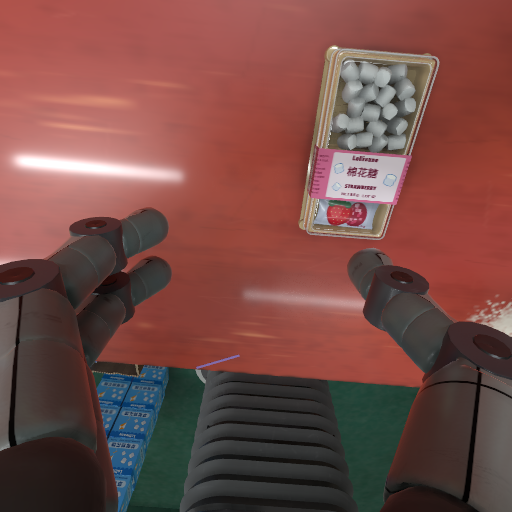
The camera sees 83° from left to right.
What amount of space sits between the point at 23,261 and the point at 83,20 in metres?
0.172

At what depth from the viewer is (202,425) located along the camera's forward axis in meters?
0.590

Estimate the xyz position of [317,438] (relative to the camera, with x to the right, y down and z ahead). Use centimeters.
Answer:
(11.6, 34.5, 54.6)

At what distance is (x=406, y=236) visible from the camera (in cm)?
23.0

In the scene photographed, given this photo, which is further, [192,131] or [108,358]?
[108,358]

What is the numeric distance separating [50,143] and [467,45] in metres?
0.274

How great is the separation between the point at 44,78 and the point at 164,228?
0.508 feet

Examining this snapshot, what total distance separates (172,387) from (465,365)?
163.2 centimetres

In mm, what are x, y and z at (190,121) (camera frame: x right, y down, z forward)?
(-44, -90, 193)

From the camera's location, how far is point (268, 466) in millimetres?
491

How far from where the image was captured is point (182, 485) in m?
1.991

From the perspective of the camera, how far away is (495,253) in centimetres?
23.5

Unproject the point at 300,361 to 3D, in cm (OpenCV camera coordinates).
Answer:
(4.6, 11.0, 30.2)

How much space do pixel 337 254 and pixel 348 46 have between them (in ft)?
0.463

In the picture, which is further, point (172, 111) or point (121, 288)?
point (172, 111)

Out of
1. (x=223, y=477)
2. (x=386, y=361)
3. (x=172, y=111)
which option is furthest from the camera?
(x=223, y=477)

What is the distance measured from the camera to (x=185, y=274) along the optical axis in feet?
0.828

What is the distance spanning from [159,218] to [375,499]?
2.714m

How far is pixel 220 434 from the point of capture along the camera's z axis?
0.542m

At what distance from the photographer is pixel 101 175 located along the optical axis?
21.2 cm

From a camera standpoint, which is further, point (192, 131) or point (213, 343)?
point (213, 343)

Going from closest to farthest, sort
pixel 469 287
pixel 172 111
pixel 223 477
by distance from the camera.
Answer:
1. pixel 172 111
2. pixel 469 287
3. pixel 223 477

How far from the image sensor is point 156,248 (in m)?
0.240
